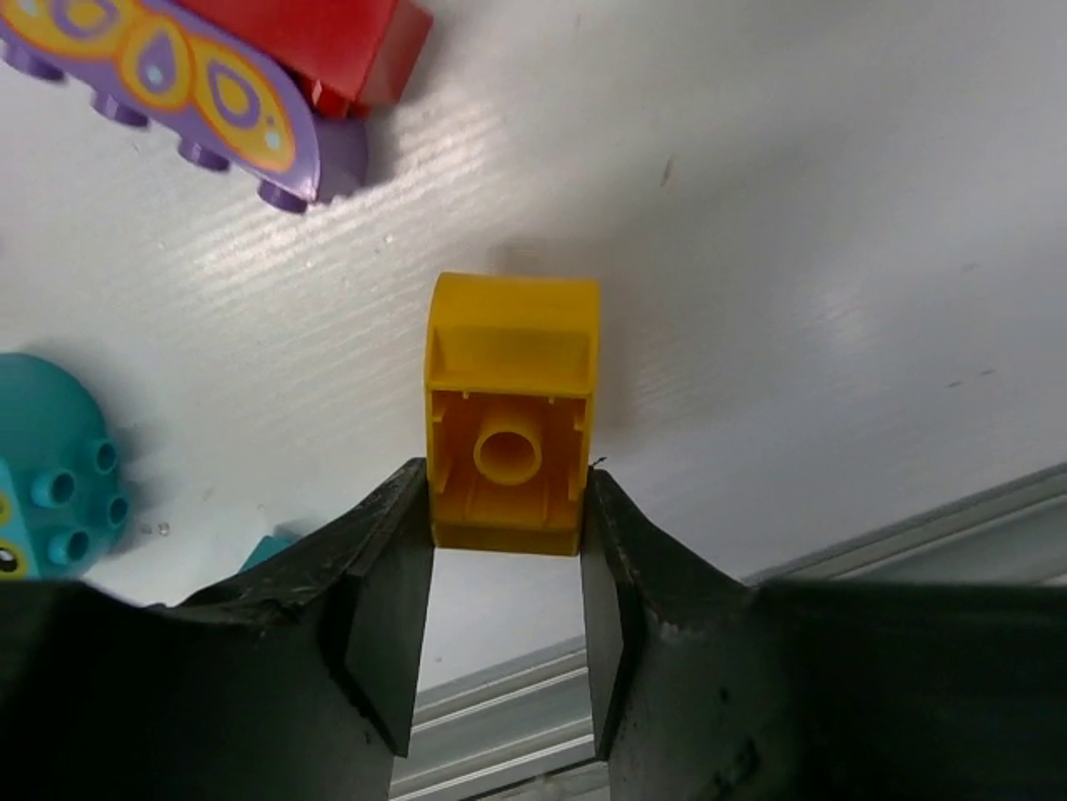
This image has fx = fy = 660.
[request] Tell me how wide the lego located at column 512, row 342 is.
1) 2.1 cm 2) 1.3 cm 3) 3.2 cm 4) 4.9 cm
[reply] 3
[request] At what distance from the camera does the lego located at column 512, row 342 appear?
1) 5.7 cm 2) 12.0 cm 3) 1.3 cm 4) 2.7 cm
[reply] 2
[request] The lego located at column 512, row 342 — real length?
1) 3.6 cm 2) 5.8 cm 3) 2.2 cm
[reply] 2
